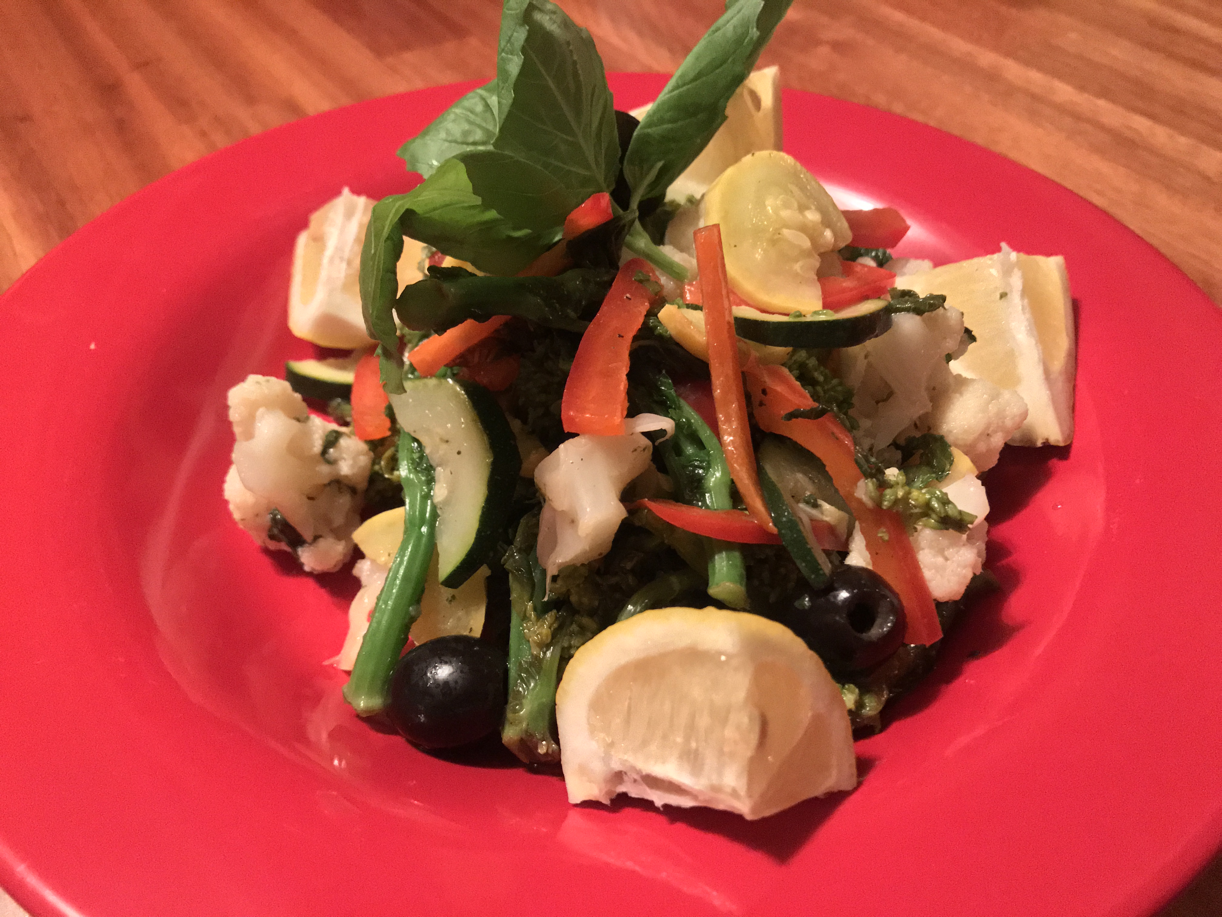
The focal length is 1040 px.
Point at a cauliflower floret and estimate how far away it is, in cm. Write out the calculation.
Position in the image: (293, 473)
Edges: (247, 378), (337, 569)
Size in pixels = sqrt((337 - 247)^2 + (569 - 378)^2) = 211 px
Actual size: about 4.8 cm
Depth = focal length * actual size / size in pixels = 1040 * 4.8 / 211 = 23.7 cm
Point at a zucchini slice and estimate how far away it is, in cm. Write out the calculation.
Position in the image: (463, 467)
Edges: (449, 379), (478, 567)
Size in pixels = sqrt((478 - 449)^2 + (567 - 379)^2) = 190 px
Actual size: about 3.9 cm
Depth = focal length * actual size / size in pixels = 1040 * 3.9 / 190 = 21.3 cm
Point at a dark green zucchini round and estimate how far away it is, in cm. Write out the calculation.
Position in the image: (814, 327)
Edges: (735, 329), (890, 323)
Size in pixels = sqrt((890 - 735)^2 + (329 - 323)^2) = 155 px
Actual size: about 3.0 cm
Depth = focal length * actual size / size in pixels = 1040 * 3.0 / 155 = 20.1 cm
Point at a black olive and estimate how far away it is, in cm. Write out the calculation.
Position in the image: (847, 620)
Edges: (777, 610), (903, 627)
Size in pixels = sqrt((903 - 777)^2 + (627 - 610)^2) = 127 px
Actual size: about 2.4 cm
Depth = focal length * actual size / size in pixels = 1040 * 2.4 / 127 = 19.7 cm
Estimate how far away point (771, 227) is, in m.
0.22
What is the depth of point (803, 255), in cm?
22.0
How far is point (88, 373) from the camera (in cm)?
24.2
